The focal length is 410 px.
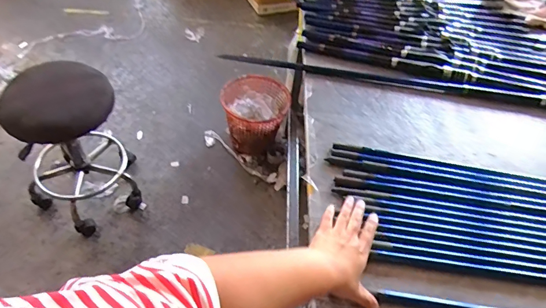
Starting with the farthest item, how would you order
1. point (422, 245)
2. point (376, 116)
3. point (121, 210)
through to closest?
point (121, 210) → point (376, 116) → point (422, 245)

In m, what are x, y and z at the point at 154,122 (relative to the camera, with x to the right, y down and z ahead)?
(-0.499, -0.133, 1.717)

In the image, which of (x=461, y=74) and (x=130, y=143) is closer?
(x=461, y=74)

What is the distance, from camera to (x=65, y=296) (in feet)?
0.751

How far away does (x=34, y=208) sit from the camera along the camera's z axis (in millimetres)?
1370

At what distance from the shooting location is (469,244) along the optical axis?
639 millimetres

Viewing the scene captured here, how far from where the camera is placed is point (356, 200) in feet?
2.024

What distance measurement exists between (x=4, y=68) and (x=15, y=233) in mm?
788

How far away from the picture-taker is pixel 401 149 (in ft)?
2.487

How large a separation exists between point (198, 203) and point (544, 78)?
44.12 inches

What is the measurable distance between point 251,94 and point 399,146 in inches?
38.25

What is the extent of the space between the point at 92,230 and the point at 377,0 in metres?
1.148

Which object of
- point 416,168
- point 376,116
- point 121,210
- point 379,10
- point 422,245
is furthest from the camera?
point 121,210

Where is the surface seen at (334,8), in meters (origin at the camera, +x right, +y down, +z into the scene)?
(0.155, -0.364, 1.022)

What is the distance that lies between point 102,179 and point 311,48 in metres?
0.969

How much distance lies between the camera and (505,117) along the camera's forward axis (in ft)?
2.776

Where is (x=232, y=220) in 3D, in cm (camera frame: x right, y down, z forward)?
(-14.7, 24.3, 149.1)

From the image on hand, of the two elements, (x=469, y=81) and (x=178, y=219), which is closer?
(x=469, y=81)

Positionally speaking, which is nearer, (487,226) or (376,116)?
(487,226)

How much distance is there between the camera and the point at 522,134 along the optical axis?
0.817 metres

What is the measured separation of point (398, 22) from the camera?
1.006 m

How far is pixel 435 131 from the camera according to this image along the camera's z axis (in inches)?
31.62

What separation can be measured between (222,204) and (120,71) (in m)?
0.833
